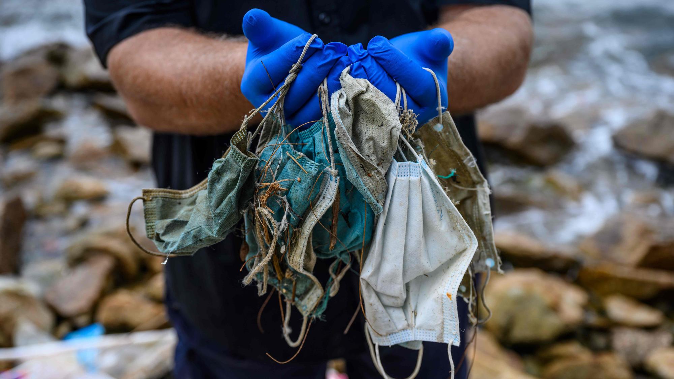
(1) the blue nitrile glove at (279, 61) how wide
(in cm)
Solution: Approximately 10.9 centimeters.
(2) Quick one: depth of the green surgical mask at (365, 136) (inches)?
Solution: Around 23.2 inches.
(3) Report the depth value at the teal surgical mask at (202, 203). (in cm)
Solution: The teal surgical mask at (202, 203) sits about 62.3 centimeters away.
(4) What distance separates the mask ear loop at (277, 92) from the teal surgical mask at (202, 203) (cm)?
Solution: My estimate is 13.2 centimeters.
